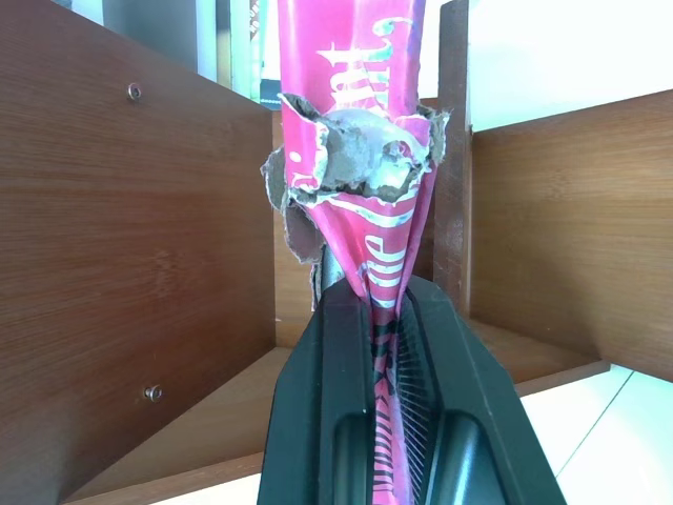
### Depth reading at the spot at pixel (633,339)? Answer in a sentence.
It's 25.3 cm away.

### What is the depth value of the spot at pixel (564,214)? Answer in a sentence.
Its depth is about 28.6 cm.

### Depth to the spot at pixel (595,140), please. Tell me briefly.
Roughly 26.2 cm.

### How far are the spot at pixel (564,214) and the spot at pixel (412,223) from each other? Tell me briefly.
About 25.6 cm.

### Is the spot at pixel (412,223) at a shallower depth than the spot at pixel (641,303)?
yes

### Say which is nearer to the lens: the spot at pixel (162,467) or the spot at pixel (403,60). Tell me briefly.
Should be the spot at pixel (403,60).

